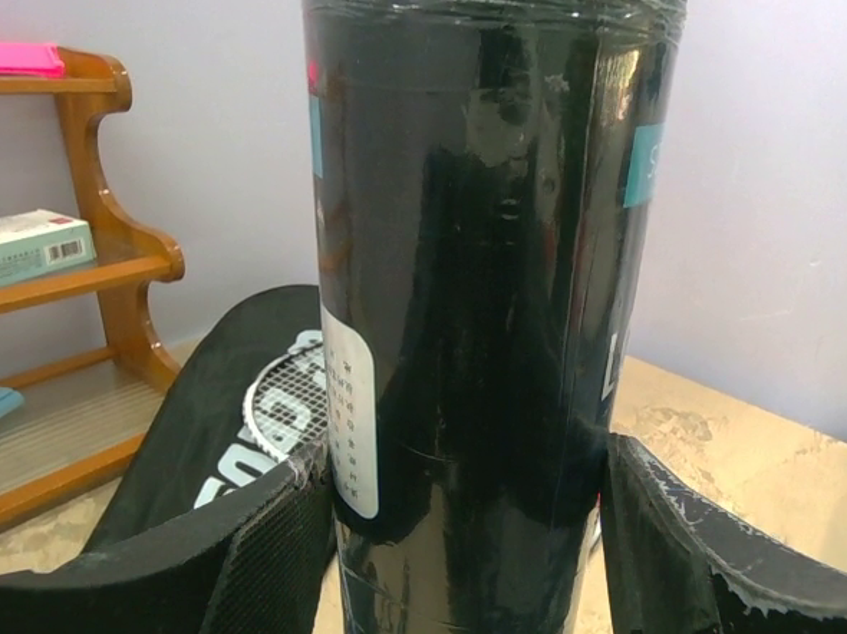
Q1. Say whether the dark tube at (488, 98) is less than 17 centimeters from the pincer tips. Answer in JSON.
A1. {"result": true}

